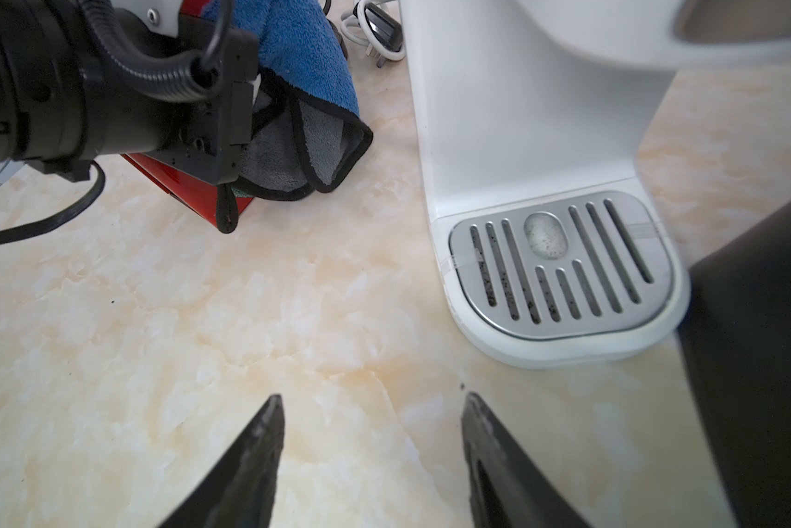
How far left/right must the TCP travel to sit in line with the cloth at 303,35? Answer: left 4.6 cm
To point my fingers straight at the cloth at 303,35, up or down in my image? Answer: up
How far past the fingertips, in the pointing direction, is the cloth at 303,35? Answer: 16.8 cm
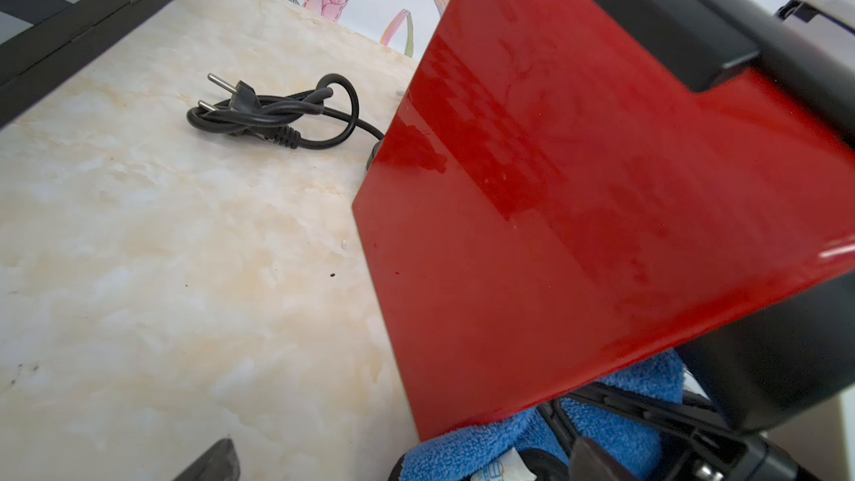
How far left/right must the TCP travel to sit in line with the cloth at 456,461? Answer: right 2.2 cm
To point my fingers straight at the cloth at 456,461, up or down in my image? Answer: down
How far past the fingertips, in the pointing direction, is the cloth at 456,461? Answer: 3.5 cm
